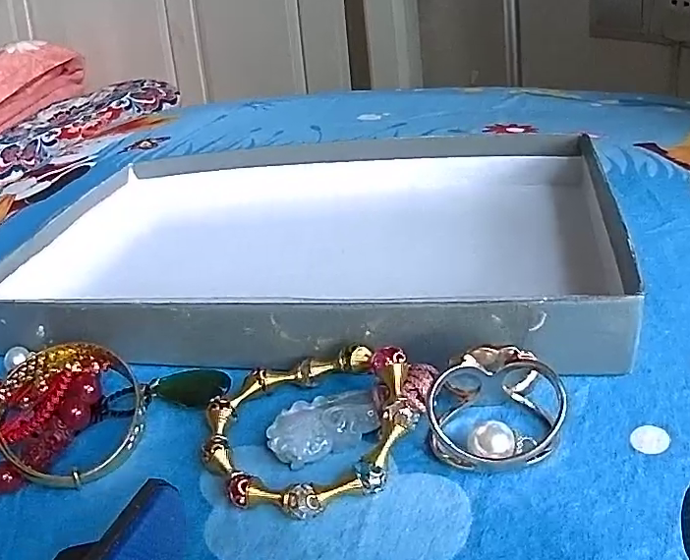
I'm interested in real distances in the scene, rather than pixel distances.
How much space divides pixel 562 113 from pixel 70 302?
405mm

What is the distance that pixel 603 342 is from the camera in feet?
0.592

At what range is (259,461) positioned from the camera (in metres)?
0.183

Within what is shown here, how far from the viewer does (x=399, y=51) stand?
0.871 meters

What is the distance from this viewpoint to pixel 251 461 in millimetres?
183

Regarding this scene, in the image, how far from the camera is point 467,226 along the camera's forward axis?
0.292 m

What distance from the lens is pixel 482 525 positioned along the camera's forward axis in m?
0.149

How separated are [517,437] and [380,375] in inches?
1.75

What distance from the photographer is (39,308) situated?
234mm

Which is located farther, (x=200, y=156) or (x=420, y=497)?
(x=200, y=156)

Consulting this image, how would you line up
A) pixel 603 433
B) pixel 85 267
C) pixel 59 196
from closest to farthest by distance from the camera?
pixel 603 433 < pixel 85 267 < pixel 59 196

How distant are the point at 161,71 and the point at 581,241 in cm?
110.2

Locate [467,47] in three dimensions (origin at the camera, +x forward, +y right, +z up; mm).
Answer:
(877, 179, 362)

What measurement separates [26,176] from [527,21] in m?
0.695

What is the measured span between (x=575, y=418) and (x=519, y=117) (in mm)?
344

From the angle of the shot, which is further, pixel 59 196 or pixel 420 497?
pixel 59 196

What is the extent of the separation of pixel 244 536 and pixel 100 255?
0.224 metres

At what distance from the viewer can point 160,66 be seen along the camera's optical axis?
1155 millimetres

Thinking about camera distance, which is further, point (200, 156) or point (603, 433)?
point (200, 156)

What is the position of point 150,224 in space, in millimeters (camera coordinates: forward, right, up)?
(354, -118, 34)

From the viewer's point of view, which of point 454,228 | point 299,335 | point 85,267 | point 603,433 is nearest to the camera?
point 603,433

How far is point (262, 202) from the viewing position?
1.144ft

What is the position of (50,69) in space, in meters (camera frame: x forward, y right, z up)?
(1.193, -0.673, 0.473)
